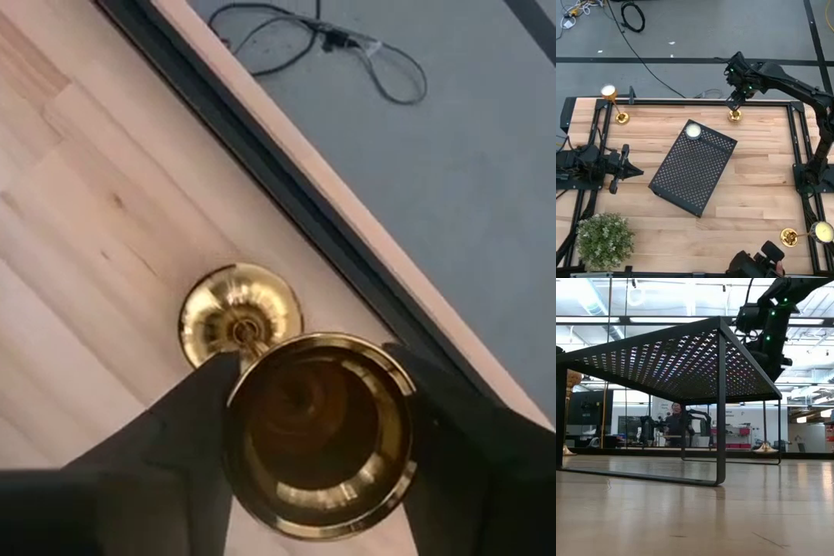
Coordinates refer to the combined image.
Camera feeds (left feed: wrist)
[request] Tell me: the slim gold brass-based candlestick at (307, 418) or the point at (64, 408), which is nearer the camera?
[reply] The slim gold brass-based candlestick at (307, 418)
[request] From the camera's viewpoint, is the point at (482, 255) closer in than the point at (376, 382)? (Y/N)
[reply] N
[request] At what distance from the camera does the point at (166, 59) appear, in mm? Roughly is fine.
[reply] Around 263 mm
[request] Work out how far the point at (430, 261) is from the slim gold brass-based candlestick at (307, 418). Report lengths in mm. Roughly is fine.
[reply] Around 1187 mm
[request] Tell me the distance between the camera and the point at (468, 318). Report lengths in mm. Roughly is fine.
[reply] Around 1243 mm
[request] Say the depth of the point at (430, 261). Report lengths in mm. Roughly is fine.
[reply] Around 1224 mm
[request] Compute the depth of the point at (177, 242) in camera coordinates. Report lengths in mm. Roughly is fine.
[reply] Around 281 mm
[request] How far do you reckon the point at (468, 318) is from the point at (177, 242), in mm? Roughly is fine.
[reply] Around 1103 mm
